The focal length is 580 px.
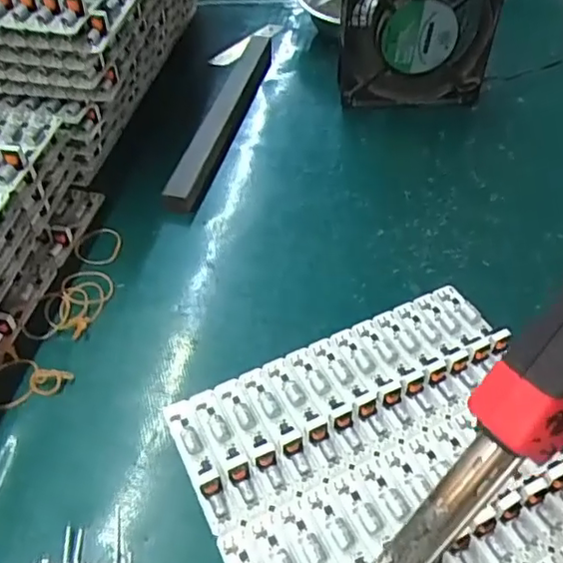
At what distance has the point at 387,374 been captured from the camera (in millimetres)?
330

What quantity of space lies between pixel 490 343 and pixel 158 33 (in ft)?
1.28

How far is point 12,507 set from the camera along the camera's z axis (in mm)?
283

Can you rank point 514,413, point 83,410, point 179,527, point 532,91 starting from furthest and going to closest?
point 532,91
point 83,410
point 179,527
point 514,413

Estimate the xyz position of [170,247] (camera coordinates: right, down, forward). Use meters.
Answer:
(-0.078, -0.024, 0.405)

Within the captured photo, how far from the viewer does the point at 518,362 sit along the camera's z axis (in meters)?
0.20

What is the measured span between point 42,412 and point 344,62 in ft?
1.19

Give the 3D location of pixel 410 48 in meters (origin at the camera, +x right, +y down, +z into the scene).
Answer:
(0.102, -0.185, 0.461)

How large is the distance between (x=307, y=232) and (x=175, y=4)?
293 mm

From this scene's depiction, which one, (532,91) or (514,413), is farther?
(532,91)

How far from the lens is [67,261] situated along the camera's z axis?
1.285 feet

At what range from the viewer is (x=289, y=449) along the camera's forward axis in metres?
0.30

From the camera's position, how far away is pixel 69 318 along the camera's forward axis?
35.6 cm

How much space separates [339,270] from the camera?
386 millimetres

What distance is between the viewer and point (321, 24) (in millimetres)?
569

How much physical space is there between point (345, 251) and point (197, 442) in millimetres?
168

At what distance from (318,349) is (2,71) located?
27.8 centimetres

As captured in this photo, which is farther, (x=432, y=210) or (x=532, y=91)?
(x=532, y=91)

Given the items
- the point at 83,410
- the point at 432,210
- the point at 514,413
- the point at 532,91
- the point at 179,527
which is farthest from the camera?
the point at 532,91

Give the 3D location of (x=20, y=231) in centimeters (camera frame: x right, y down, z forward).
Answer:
(-15.8, -3.1, 35.3)

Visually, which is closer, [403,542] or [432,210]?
[403,542]

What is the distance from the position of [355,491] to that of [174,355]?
129 mm

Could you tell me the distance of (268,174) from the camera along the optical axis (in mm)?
442
